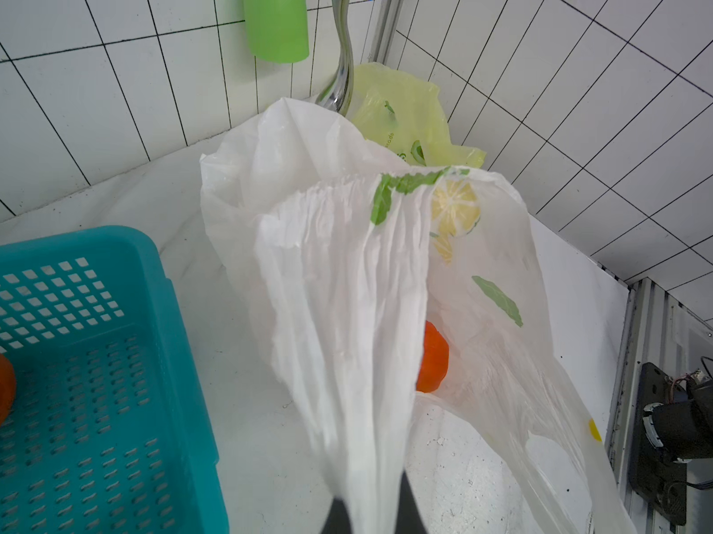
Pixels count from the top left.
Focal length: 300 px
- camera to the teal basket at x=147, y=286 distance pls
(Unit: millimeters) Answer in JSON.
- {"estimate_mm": 238}
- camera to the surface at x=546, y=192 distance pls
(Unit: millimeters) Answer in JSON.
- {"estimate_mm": 597}
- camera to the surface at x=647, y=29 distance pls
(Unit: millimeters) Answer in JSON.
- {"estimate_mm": 399}
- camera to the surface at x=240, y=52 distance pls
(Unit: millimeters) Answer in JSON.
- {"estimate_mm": 441}
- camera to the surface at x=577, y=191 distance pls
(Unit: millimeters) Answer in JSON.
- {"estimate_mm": 561}
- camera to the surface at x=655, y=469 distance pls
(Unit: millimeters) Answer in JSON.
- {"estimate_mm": 365}
